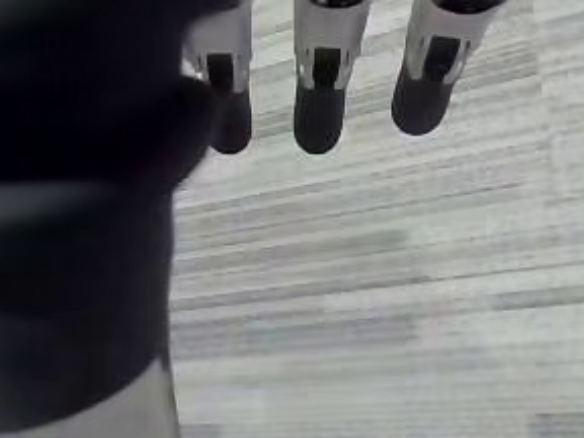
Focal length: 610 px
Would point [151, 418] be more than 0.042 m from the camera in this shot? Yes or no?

Yes.

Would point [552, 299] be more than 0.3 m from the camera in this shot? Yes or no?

Yes.

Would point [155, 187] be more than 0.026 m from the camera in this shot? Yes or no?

Yes.

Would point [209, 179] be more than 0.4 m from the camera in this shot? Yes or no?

Yes.

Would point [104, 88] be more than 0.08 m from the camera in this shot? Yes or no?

No.

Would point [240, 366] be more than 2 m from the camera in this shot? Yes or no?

No.

